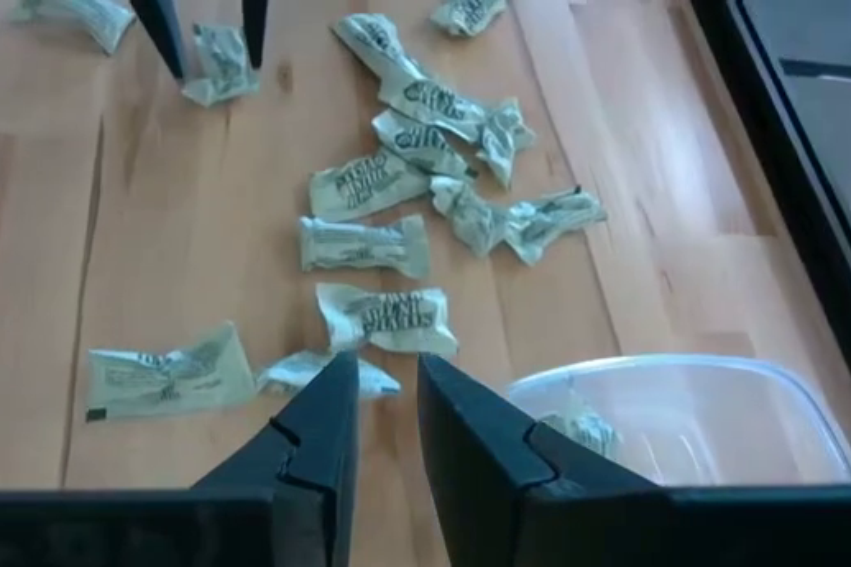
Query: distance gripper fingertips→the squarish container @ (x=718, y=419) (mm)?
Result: approx. 205 mm
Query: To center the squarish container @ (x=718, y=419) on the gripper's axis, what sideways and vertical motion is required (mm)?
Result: right by 155 mm and down by 81 mm
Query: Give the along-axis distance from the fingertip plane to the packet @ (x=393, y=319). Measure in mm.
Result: approx. 105 mm
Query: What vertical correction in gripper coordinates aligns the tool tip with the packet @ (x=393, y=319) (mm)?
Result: down by 31 mm
